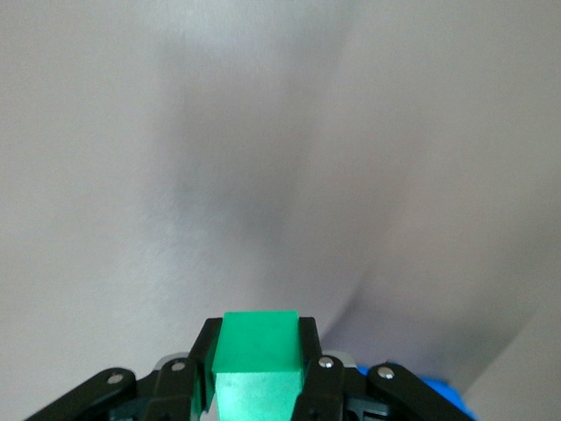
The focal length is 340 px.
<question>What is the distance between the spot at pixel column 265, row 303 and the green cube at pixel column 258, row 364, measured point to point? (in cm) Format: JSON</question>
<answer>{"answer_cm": 25.2}</answer>
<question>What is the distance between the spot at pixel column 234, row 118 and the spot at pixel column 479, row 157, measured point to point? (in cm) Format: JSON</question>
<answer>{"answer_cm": 23.9}</answer>
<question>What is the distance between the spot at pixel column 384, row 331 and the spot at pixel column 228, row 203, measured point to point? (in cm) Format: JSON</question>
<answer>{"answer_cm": 26.4}</answer>
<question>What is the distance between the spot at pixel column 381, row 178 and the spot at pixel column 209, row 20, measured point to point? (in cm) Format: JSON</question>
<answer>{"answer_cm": 20.1}</answer>
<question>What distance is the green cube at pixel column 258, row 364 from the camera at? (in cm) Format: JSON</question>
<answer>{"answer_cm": 13.1}</answer>
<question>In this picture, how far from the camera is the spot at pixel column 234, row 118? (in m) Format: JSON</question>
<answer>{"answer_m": 0.281}</answer>
